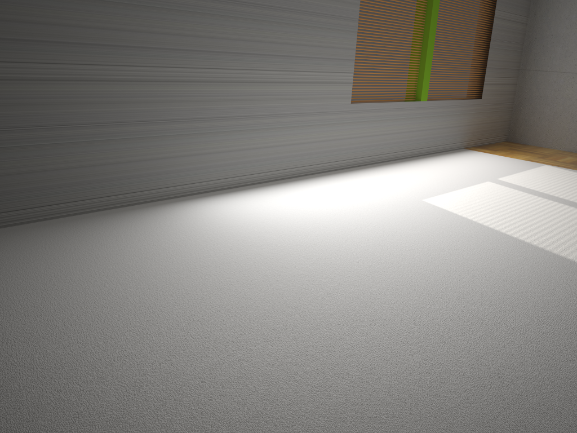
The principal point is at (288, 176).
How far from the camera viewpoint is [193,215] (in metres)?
3.38

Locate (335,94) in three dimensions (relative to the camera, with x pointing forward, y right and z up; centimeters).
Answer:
(473, 45, 78)

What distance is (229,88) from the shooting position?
12.7 ft

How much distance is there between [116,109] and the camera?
3.28m

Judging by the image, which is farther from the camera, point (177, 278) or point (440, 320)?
point (177, 278)

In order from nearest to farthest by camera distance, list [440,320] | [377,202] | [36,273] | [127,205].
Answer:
[440,320] < [36,273] < [127,205] < [377,202]

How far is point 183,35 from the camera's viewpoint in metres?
3.49

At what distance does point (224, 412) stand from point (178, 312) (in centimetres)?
66

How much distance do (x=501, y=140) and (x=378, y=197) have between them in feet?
14.1

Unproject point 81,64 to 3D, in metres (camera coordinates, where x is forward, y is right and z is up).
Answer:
(3.06, -1.27, 0.69)

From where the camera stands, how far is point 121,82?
3.26m

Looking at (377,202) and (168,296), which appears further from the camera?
(377,202)

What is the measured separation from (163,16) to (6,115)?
118cm

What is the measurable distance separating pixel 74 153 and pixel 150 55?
2.70 feet

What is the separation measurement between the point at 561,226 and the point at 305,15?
2.61 meters

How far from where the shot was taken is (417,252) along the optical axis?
299cm

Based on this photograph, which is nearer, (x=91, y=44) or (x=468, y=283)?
(x=468, y=283)

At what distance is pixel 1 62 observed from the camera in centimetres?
276

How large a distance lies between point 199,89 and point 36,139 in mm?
1175

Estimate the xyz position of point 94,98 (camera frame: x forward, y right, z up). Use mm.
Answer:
(3162, -1229, 493)

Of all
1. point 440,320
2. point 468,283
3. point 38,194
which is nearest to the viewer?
point 440,320

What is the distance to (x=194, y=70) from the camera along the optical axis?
11.9 feet

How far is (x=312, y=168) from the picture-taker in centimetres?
473
